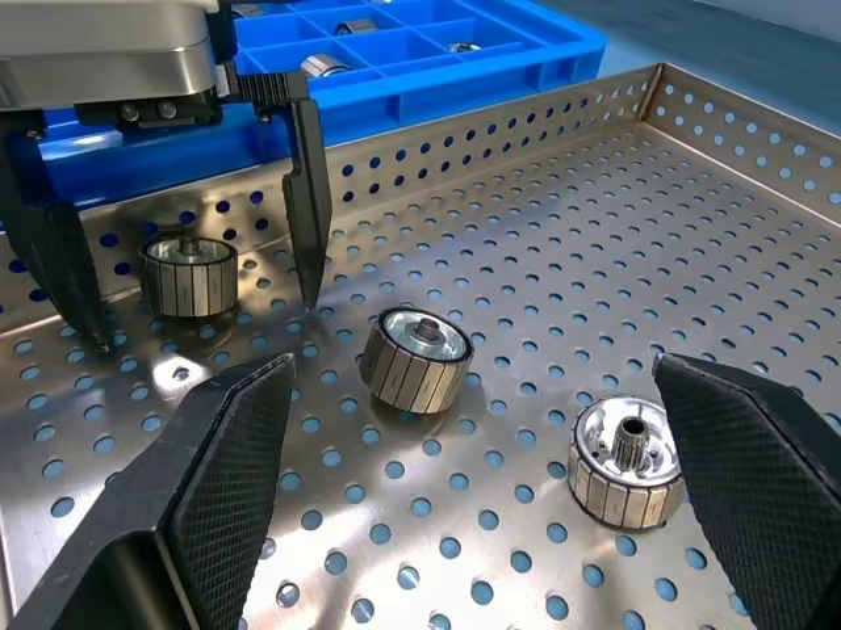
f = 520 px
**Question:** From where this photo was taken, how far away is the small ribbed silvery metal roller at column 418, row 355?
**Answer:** About 16.7 cm.

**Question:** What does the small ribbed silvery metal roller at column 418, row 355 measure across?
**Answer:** About 3.5 cm.

